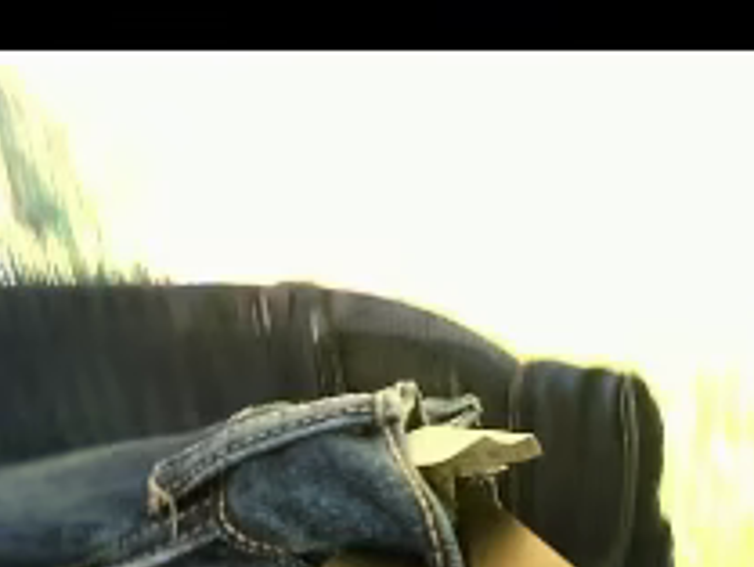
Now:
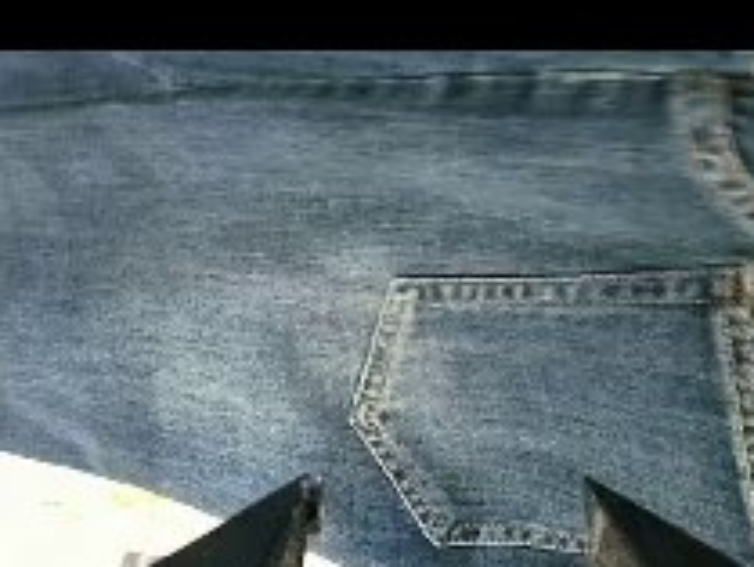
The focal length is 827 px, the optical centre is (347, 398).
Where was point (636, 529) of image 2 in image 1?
on the gripper
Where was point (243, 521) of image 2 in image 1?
on the gripper
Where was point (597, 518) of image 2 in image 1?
on the gripper
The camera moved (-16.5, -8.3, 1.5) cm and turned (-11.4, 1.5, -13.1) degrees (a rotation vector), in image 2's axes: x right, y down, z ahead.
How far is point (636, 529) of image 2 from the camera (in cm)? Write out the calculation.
In image 1: it moves with the camera, so can't triangulate
Depth ≈ 13.6 cm
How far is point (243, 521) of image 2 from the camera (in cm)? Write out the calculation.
In image 1: it moves with the camera, so can't triangulate
Depth ≈ 14.1 cm
